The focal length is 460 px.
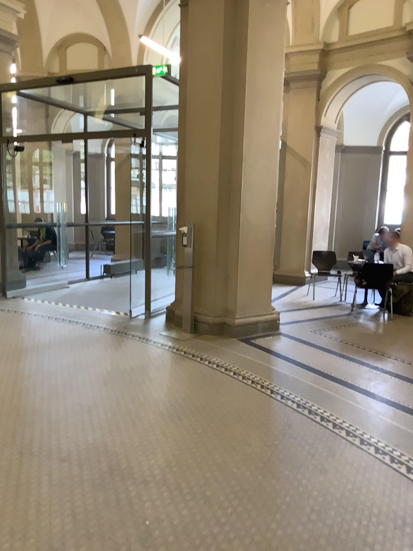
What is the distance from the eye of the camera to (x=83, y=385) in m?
3.87

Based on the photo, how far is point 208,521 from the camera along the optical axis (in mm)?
2248

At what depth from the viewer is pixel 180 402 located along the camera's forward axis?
141 inches

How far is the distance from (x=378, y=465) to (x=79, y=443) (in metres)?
1.87

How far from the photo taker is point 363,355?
490 centimetres

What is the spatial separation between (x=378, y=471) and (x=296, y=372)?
1.68 m

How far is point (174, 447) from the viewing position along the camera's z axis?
2.91m

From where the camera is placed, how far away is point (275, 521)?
2.26m

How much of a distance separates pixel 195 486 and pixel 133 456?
0.49 m

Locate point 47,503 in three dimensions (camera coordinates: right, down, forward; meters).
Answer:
(-0.82, 1.18, 2.34)

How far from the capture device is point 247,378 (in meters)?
4.16

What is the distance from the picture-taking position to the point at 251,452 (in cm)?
289

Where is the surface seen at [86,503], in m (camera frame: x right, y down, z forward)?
(-0.62, 1.18, 2.36)

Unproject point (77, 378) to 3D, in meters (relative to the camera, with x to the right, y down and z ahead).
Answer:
(-1.14, 0.92, 4.00)

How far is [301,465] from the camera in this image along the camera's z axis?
275 cm
